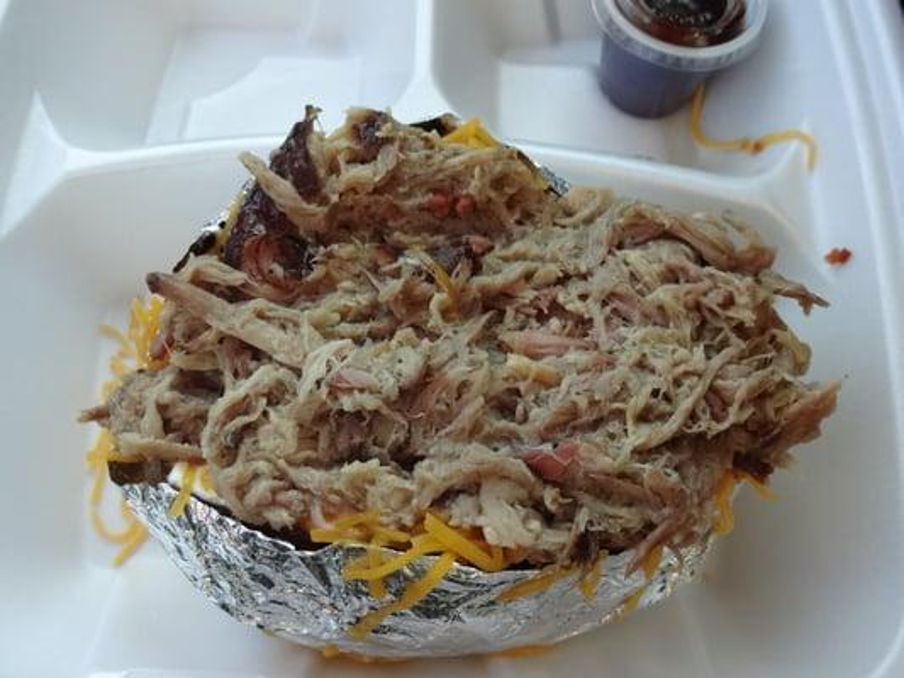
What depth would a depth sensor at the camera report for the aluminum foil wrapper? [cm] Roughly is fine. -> 34
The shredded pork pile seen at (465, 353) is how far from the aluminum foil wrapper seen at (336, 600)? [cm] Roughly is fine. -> 6
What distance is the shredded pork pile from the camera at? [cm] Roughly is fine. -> 34
